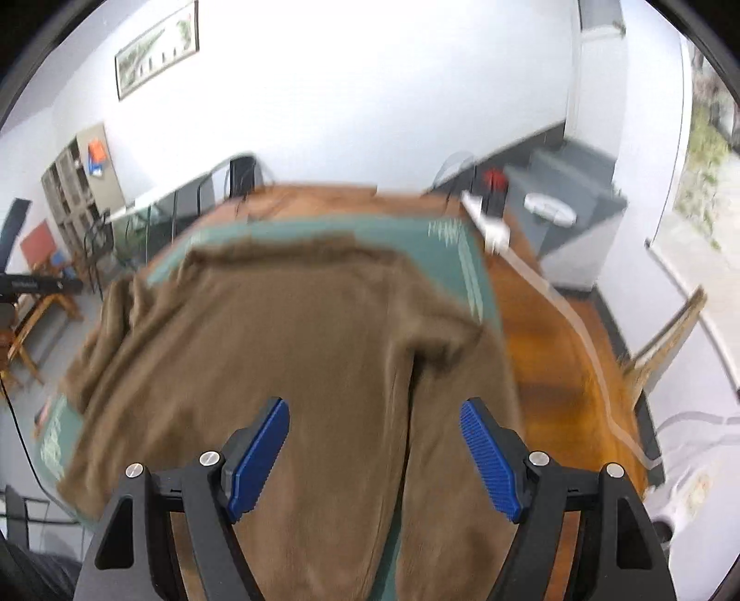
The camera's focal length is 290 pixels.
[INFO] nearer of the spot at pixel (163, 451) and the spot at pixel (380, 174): The spot at pixel (163, 451)
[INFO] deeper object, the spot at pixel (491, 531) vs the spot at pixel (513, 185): The spot at pixel (513, 185)
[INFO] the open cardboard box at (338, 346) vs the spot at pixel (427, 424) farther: Open cardboard box not found
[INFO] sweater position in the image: (259, 342)
